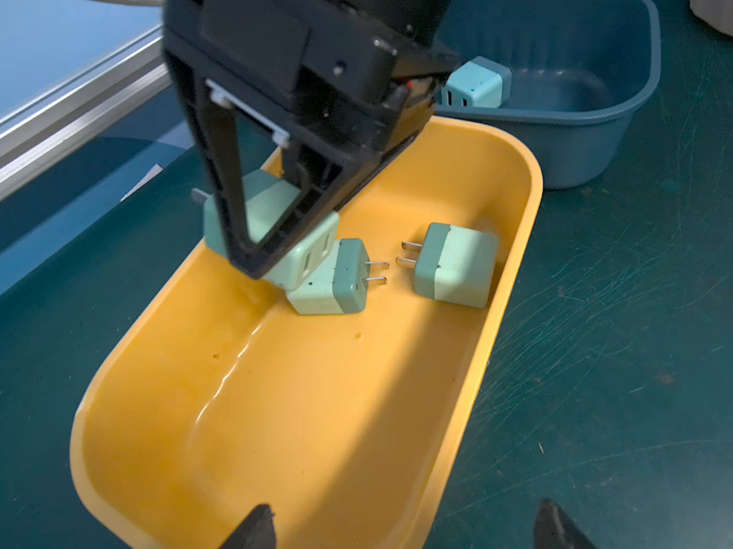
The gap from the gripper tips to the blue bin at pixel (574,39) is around 34.7 centimetres.
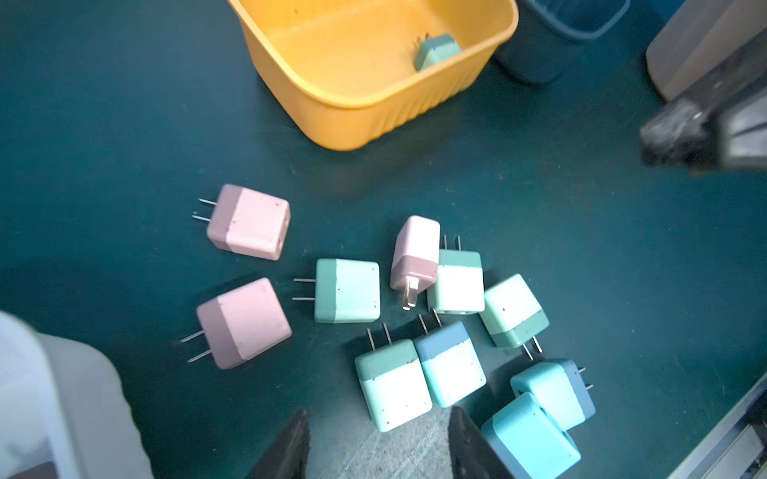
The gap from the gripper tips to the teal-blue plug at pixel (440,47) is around 29.1 centimetres.
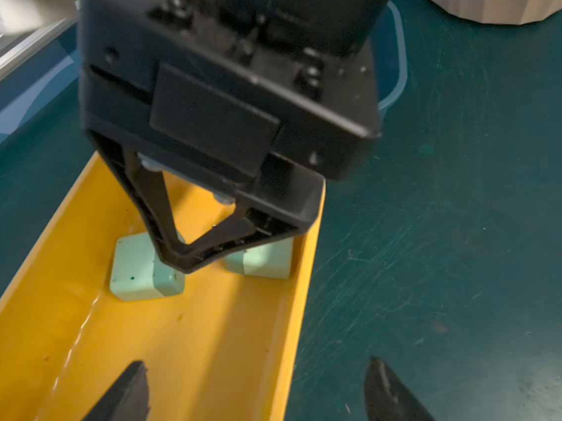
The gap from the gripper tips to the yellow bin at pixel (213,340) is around 13.1 centimetres.
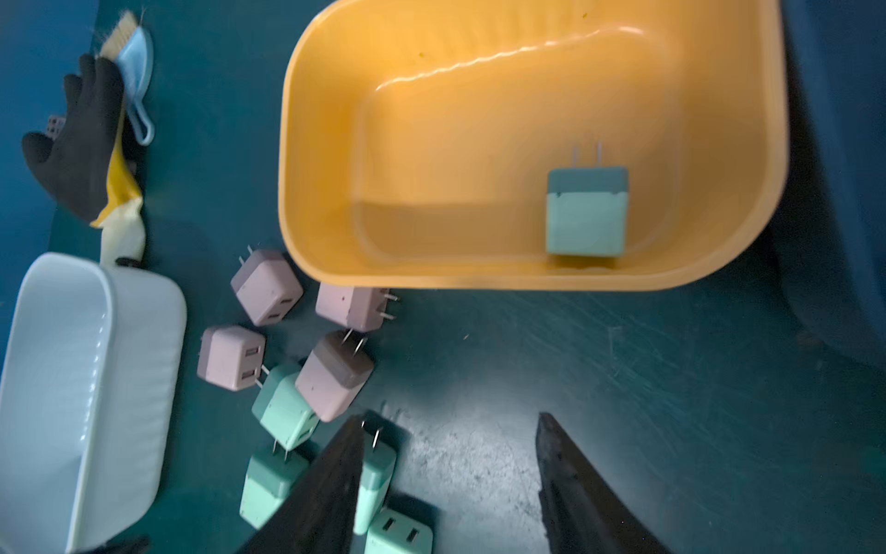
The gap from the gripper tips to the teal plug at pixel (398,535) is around 16.2 centimetres.
